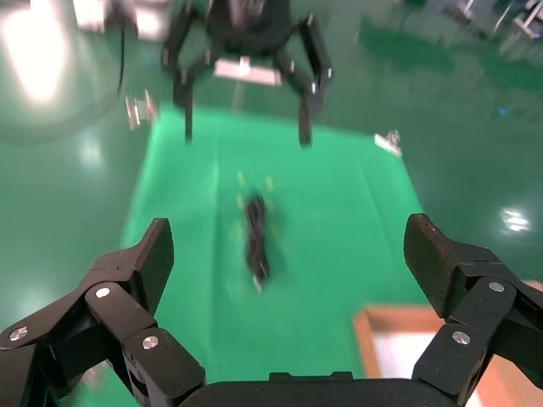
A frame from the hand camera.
Question: For this image, determine the depth of the spot at column 298, row 242.
Answer: Roughly 0.700 m

Question: Work out how far the spot at column 298, row 242 is from the spot at column 366, row 357.
Answer: Roughly 0.232 m

Question: Does the camera see the spot at column 366, row 357 from a shorter distance than the spot at column 322, row 190?
Answer: Yes

Question: Please tell me the depth of the spot at column 81, row 266 as seen from the camera.
Answer: Roughly 0.563 m

Question: Can you measure the spot at column 394, row 276 to the spot at column 168, row 190?
Answer: Roughly 0.456 m

